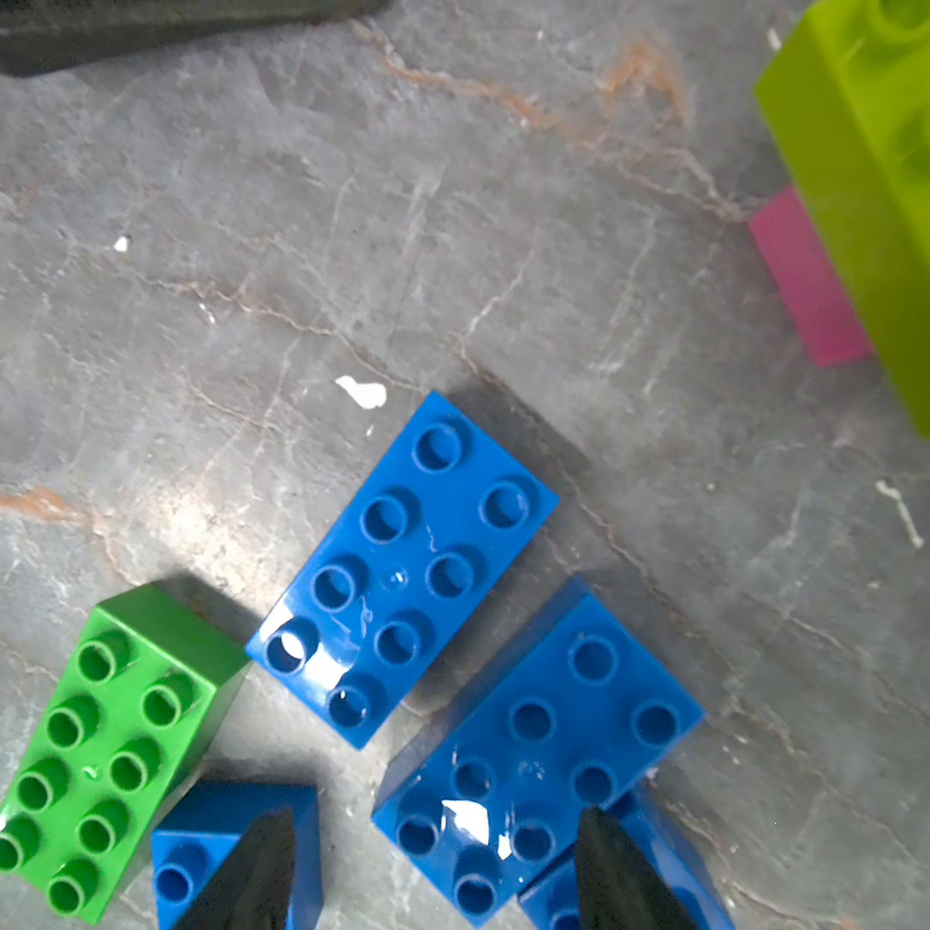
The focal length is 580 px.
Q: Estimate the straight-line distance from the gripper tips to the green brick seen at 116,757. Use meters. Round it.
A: 0.07
